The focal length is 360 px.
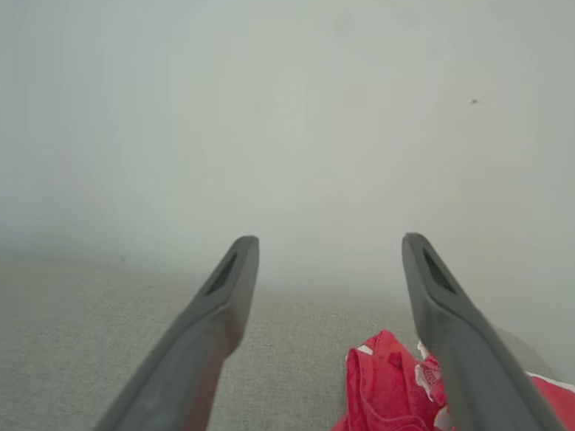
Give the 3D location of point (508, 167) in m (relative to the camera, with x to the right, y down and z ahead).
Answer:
(0.269, -0.060, 0.408)

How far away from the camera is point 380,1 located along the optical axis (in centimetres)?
36.1

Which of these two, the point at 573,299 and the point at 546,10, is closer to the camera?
the point at 546,10

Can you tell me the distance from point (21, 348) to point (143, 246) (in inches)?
9.60

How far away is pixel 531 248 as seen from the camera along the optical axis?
0.446 m

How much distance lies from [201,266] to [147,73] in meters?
0.249

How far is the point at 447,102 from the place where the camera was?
0.390 metres

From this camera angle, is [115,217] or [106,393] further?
[115,217]

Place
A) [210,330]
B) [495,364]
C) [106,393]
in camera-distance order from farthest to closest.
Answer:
[106,393] > [210,330] > [495,364]

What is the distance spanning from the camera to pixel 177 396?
0.066m

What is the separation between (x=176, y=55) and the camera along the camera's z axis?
0.416 m

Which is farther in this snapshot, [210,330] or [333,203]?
[333,203]

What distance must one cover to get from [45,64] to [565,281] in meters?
0.710

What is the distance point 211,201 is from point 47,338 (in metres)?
0.234

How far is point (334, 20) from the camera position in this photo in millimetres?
376

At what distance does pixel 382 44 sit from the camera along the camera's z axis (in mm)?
377

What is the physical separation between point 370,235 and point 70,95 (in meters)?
0.389

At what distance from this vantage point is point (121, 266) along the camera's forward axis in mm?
548

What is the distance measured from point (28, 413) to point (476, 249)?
0.480 m

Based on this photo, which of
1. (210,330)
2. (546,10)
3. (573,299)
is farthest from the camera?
(573,299)

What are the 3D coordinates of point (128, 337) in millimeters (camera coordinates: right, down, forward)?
(-129, 100, 309)

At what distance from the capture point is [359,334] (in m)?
0.333

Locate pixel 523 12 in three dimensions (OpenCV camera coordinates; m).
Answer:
(0.239, -0.209, 0.342)
